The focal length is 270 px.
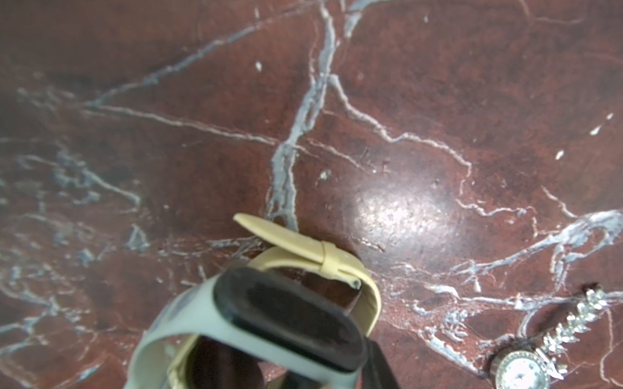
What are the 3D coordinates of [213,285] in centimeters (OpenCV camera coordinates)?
(-2.4, 2.1, 6.8)

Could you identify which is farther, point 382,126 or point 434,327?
point 434,327

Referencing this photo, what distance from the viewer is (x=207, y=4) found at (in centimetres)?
7.6

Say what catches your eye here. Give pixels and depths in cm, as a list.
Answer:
- small silver watch [522,377]: 11.9 cm
- beige-strapped watch [328,252]: 8.8 cm

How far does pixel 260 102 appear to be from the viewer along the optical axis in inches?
3.30

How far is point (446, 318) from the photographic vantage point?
0.116m

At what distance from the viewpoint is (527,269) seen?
0.110m

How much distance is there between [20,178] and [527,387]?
0.698 feet

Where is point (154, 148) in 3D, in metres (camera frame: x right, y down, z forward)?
(-0.047, -0.013, 0.087)

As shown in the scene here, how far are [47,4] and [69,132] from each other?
0.029 meters

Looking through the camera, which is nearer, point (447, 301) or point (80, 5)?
point (80, 5)

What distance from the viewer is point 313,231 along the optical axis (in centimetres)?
9.8

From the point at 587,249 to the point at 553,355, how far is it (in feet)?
0.199

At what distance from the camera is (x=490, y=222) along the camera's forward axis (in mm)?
102

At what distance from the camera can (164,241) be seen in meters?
0.096

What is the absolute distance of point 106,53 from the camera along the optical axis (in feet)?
0.258

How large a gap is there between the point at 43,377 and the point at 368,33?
16.4 cm
